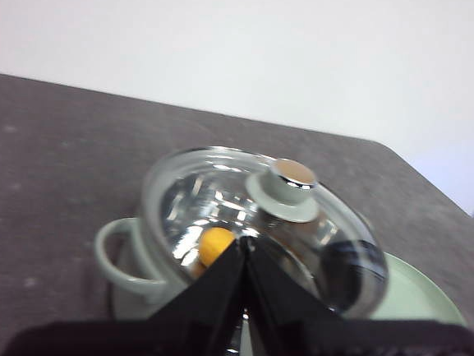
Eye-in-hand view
Determine the lateral and vertical displacement of the end effector required to align it with the steamer located at (158,251) in the gripper frame. In cm, please.
6.4 centimeters left and 7.9 centimeters down to line up with the steamer located at (158,251).

which way to nudge the arm for the orange-yellow corn located at (215,243), left or right
Easy: left.

What is the remaining forward travel for the fingers to reach the steamer located at (158,251)? In cm, please.
12.4 centimeters from the fingertips.

